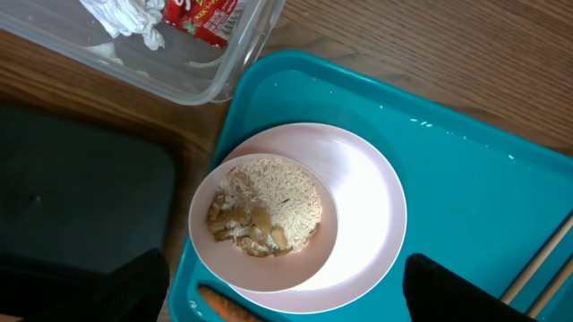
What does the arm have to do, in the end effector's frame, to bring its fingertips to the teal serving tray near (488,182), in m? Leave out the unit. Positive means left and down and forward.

(-0.198, 0.071, 0.175)

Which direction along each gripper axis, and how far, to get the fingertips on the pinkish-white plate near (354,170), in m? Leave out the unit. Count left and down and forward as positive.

(-0.063, 0.053, 0.167)

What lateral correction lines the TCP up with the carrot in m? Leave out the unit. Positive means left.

0.061

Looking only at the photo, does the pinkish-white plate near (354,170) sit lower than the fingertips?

no

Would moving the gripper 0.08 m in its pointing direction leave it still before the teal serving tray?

yes

